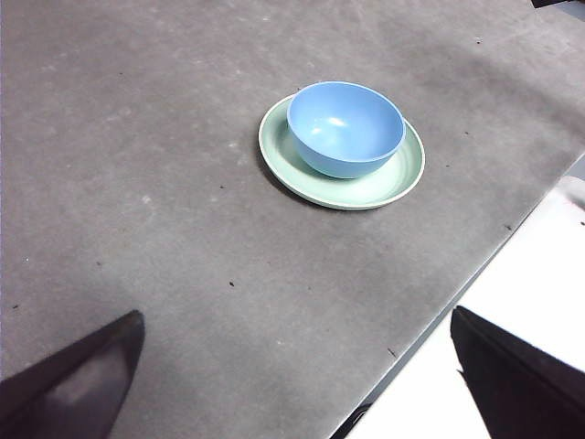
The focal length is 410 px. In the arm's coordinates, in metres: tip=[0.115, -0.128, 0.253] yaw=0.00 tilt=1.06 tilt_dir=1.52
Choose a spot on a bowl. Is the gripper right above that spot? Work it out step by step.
Bowl: at (345, 127)
Spot straight below the gripper: below the picture
Gap right in the picture ≈ 0.079 m
Gap up in the picture ≈ 0.374 m
Picture right, in the arm's axes = (cos(yaw), sin(yaw)) = (cos(0.00), sin(0.00)) = (1.000, 0.000)
Picture up, in the arm's axes = (-sin(yaw), cos(yaw)) = (0.000, 1.000)
Move = gap right · picture right + gap up · picture up = 0.079 · (1.000, 0.000) + 0.374 · (0.000, 1.000) = (0.079, 0.374) m
Goal = tip + move = (0.115, -0.128) + (0.079, 0.374) = (0.194, 0.246) m
Length of the move = √(0.079² + 0.374²) = 0.382 m
Lined up (within 0.02 m)? 0.382 ≥ 0.02, so no
